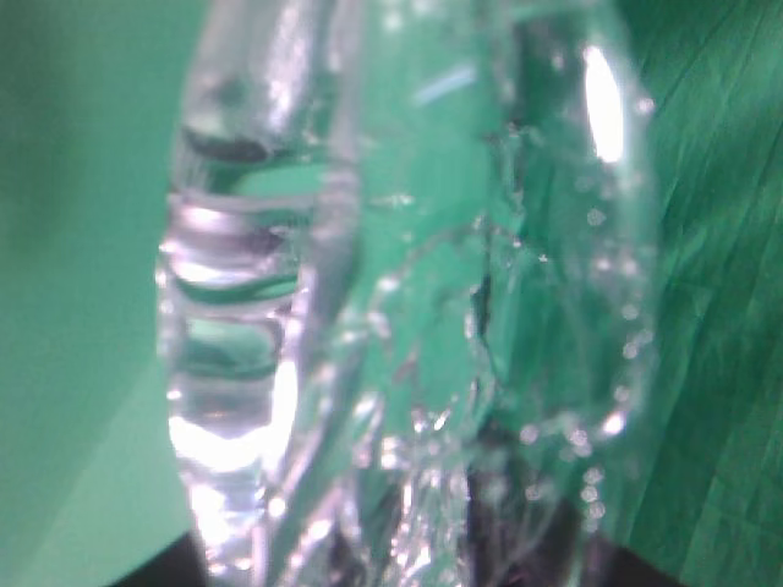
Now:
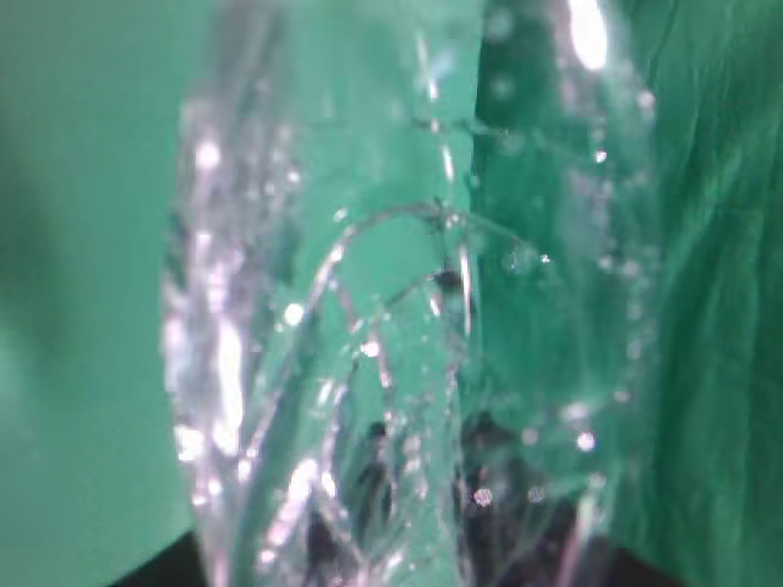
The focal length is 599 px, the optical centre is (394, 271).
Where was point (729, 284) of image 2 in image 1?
[667, 352]
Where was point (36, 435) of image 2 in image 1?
out of view
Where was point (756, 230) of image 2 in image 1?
[702, 308]
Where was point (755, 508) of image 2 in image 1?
hidden
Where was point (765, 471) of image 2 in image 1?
[660, 533]
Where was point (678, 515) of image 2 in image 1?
hidden
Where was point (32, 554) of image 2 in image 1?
out of view
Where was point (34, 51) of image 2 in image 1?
out of view
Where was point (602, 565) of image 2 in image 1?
on the gripper
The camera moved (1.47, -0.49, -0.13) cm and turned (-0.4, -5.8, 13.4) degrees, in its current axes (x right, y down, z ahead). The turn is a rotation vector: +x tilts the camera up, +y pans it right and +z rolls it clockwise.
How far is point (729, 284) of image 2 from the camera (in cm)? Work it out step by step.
Same point in image 1: (667, 352)
Lens distortion: small
Without the rotation = (667, 352) rotated by (0.4, 5.8, -13.4) degrees = (755, 276)
Shift in x = 755 - 729 = 26 px
Pixels from centre = 755 - 394 = 361 px
Depth = (focal length * move right - pixels from centre * move ahead) / shift = (599 * 1.47 - 361 * (-0.13)) / 26 = (880.53 - (-46.93)) / 26 = 927.46 / 26 = 35.7 cm
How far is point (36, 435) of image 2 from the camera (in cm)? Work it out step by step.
Same point in image 1: out of view, so can't triangulate
Estimated depth: about 15.2 cm
